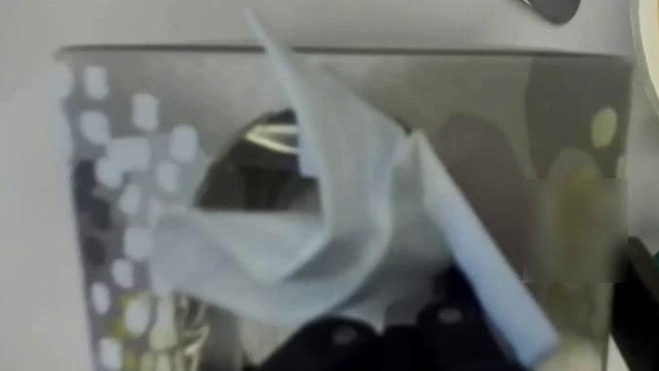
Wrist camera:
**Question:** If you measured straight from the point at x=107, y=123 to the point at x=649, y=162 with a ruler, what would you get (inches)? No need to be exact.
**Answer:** 9 in

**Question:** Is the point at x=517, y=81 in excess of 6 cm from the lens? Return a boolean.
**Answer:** true

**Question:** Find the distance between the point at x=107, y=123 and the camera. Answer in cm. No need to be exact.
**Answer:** 16 cm

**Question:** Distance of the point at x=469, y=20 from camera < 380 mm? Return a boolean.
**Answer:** true

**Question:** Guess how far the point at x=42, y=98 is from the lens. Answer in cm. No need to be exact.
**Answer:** 27 cm

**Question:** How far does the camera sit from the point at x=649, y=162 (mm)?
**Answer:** 301 mm

